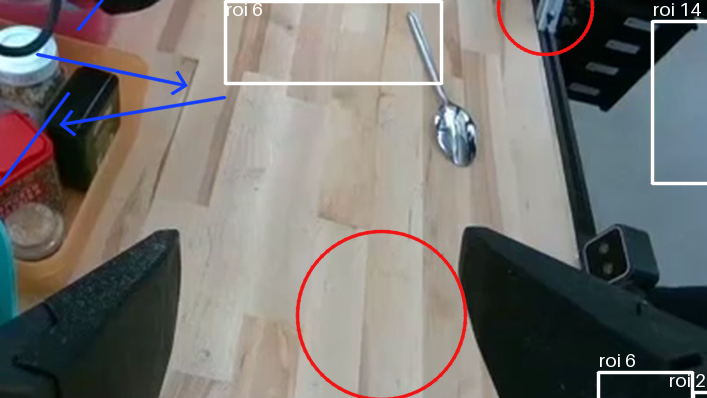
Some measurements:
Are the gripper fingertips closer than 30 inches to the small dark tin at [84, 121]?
yep
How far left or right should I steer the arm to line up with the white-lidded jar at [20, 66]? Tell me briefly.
That's 6.9 inches left.
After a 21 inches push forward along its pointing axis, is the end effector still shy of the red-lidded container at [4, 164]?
nope
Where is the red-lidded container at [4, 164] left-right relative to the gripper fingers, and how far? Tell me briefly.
Roughly 7.0 inches left for the red-lidded container at [4, 164].
